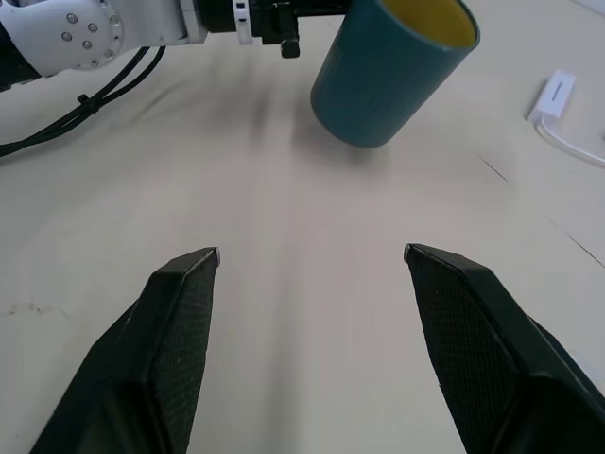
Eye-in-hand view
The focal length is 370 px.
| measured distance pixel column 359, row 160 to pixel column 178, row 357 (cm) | 27.5 |
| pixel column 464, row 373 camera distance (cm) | 7.0 |
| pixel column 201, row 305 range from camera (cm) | 8.4 |
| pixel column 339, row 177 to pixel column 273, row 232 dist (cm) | 7.7 |
